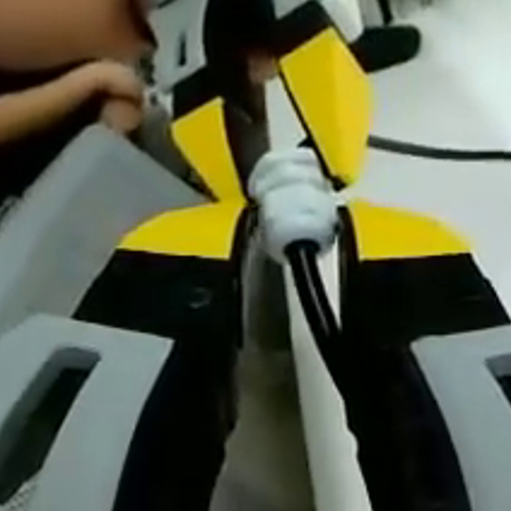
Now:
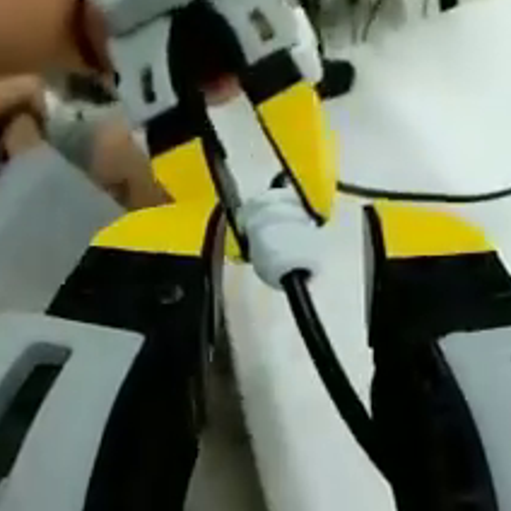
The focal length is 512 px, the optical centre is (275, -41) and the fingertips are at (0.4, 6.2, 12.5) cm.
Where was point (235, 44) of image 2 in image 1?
[269, 2]
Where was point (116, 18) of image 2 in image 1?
out of view
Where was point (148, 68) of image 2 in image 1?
[183, 34]
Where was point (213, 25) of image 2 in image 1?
out of view
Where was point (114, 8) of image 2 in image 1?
out of view
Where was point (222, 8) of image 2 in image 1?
out of view
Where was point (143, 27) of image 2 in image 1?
out of view
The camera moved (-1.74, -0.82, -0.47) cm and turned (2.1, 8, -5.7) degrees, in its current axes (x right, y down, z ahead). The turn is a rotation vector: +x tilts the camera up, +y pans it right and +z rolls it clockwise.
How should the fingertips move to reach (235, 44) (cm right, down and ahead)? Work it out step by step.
Same point in image 1: (269, 2)
Lens distortion: small
Corrected for the turn = (269, 2) rotated by (-2.1, -8, 5.7) degrees = (192, 17)
Disparity in x = 192 − 235 = -43 px
Pixels from centre = 192 − 275 = -83 px
Depth = (focal length × move right − pixels from centre × move ahead) / disparity = (512 × (-1.74) − (-83) × (-0.47)) / (-43) = (-890.88 − 39.01) / (-43) = -929.89 / (-43) = 21.6 cm
Right of the camera = (x − centre x) × depth / focal length = (235 − 275) × 21.6 / 512 = -1.7 cm
Down from the camera = (y − centre y) × depth / focal length = (44 − (-41)) × 21.6 / 512 = 3.6 cm
Offset = (right, down, depth) − fingertips = (-1.7, 3.6, 21.6) − (0.4, 6.2, 12.5) = (-2.1, -2.6, 9.1) cm
Between the fingers? no
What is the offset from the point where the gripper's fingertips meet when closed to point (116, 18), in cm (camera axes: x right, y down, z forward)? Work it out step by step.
Same point in image 1: out of view, so can't triangulate
Depth ≈ 20.8 cm
Right of the camera ≈ -6.7 cm
Down from the camera ≈ 2.5 cm
Offset = (right, down, depth) − fingertips = (-6.7, 2.5, 20.8) − (0.4, 6.2, 12.5) = (-7.1, -3.7, 8.3) cm
Between the fingers? no
